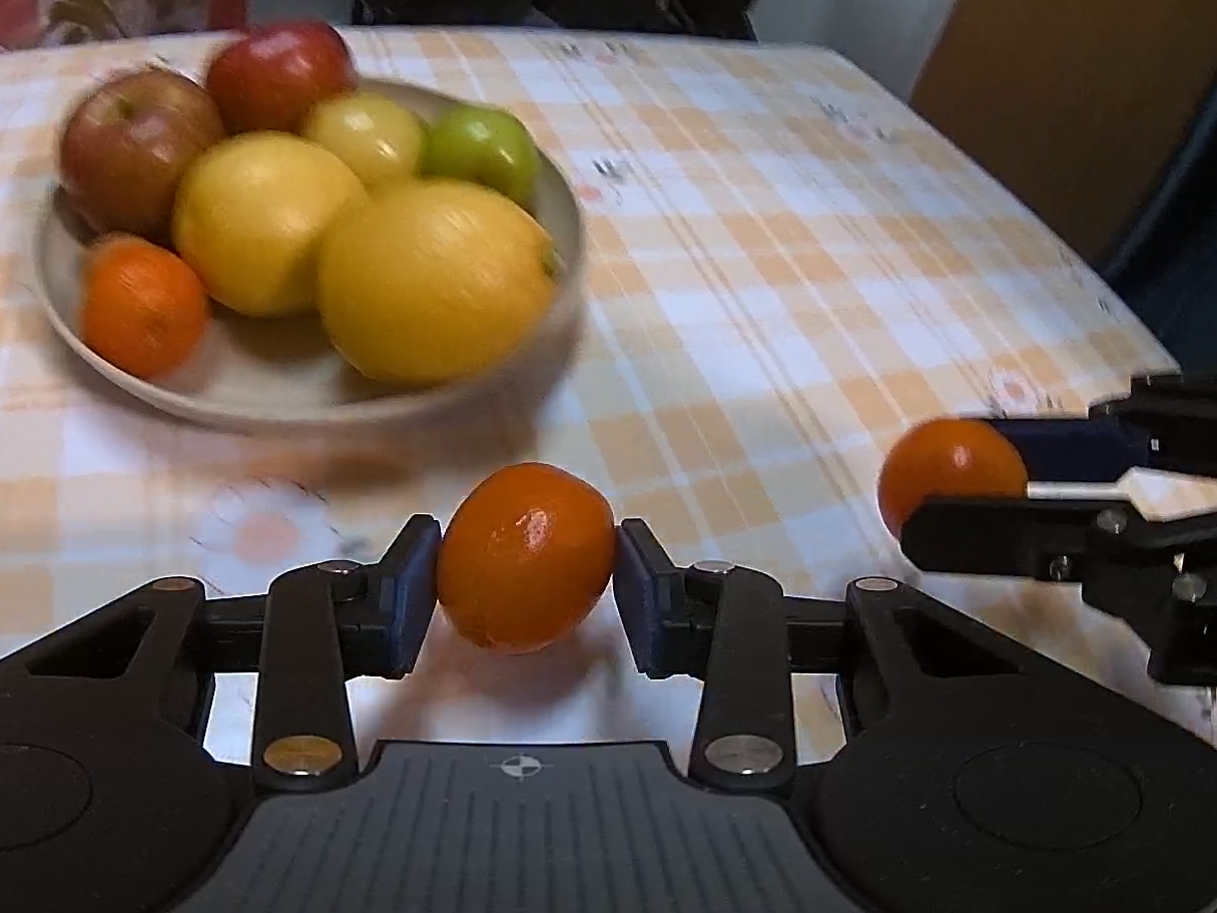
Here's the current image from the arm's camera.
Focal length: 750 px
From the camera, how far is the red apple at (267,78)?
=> about 253 millimeters
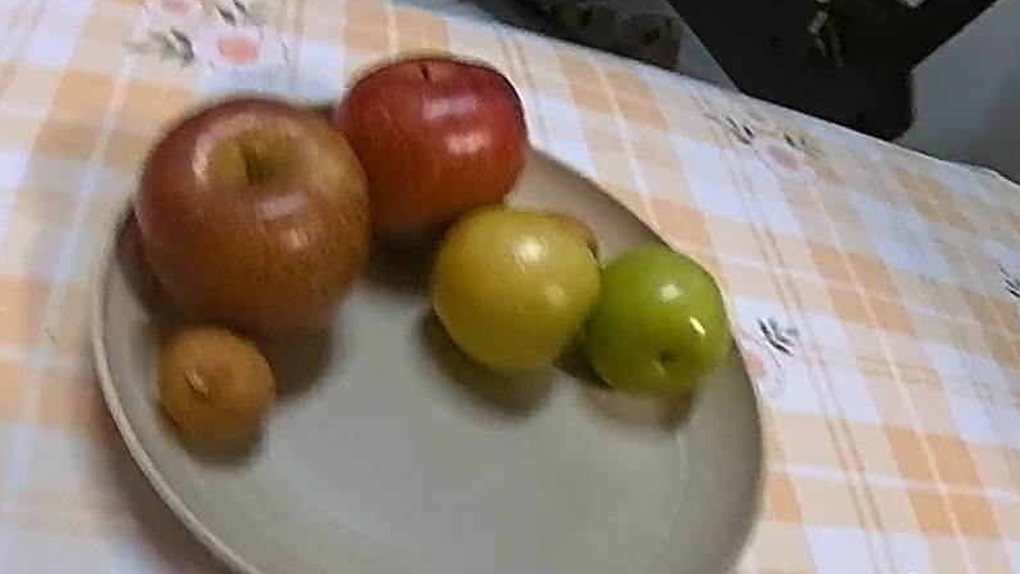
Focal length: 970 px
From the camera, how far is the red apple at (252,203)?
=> about 225 millimeters
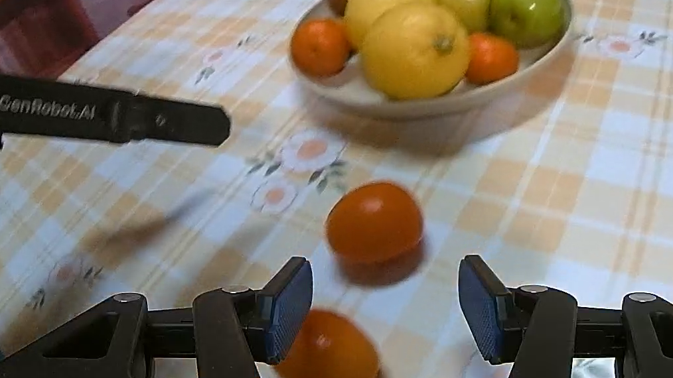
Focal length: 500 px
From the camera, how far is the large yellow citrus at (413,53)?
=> about 237 millimeters
